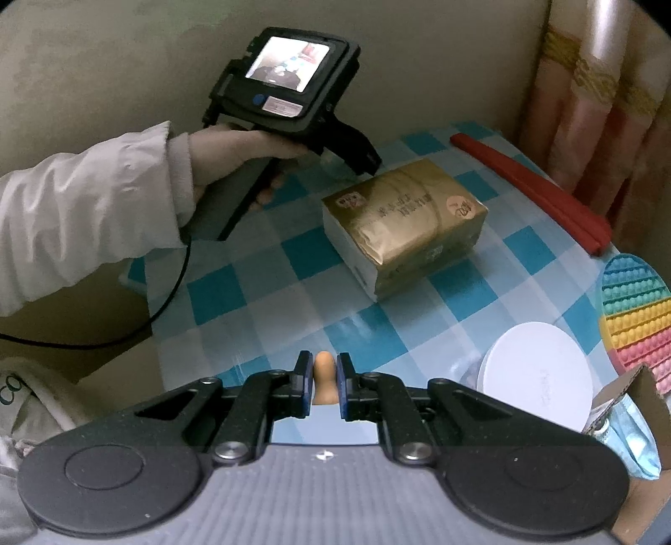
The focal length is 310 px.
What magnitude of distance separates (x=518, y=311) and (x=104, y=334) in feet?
1.955

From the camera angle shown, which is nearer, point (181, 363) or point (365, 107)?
point (181, 363)

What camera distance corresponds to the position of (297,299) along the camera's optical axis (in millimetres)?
294

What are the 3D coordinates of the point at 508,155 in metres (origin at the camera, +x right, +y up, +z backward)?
(0.277, 0.201, -0.386)

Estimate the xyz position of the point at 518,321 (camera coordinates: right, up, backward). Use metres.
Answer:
(0.186, -0.033, -0.261)

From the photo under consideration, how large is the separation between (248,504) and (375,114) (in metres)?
0.432

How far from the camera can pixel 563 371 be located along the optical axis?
166 mm

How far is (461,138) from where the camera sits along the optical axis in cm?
39.7

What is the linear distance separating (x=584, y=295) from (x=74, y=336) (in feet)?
2.409

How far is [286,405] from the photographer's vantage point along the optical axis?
0.322ft

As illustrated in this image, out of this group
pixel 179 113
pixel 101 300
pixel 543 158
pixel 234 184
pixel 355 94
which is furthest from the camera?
pixel 543 158

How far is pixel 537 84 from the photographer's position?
384 mm

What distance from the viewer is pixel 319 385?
0.134 m

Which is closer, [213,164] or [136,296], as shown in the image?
[213,164]

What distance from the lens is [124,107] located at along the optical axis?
0.734ft

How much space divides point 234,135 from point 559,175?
1.663ft

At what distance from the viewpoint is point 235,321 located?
0.286 m

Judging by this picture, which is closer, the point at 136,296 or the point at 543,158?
the point at 136,296

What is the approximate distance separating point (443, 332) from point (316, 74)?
0.232 m

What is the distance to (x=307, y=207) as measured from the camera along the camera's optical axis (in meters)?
0.355

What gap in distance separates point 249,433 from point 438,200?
257mm

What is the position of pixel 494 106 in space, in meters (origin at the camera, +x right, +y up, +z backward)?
(0.299, 0.325, -0.431)

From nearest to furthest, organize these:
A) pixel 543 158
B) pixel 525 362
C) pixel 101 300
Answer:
pixel 525 362 < pixel 101 300 < pixel 543 158
